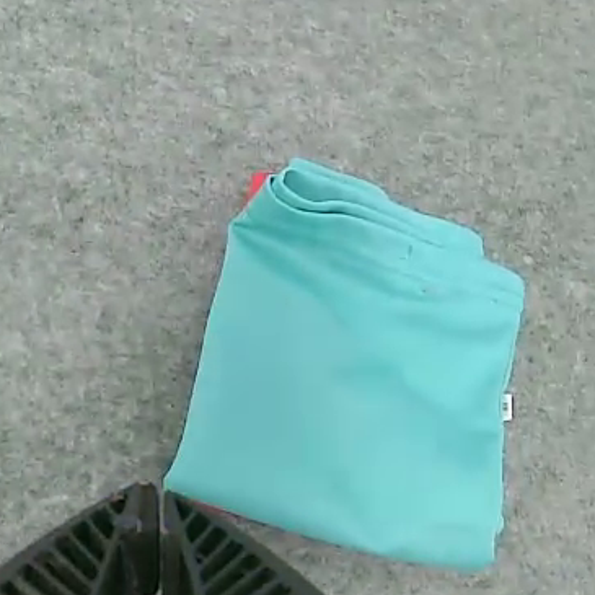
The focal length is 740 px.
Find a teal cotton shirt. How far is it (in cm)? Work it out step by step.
Location: (344, 419)
Edges: (324, 539), (408, 210)
Size in the image = √((408 − 324)² + (539 − 210)²) = 340 px
True size ≈ 15.3 cm
Depth = focal length × true size / size in the image = 740 × 15.3 / 340 = 33.3 cm
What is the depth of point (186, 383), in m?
0.339
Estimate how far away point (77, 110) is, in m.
0.361
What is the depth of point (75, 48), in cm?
37.0
